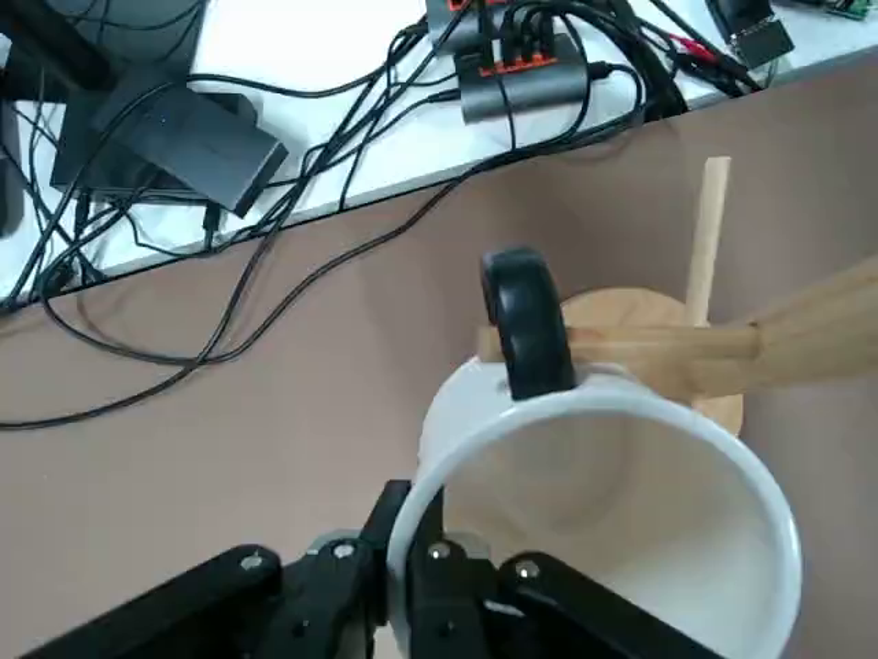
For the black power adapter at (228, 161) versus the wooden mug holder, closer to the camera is the wooden mug holder.
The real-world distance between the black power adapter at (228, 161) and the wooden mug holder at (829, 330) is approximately 36.8 cm.
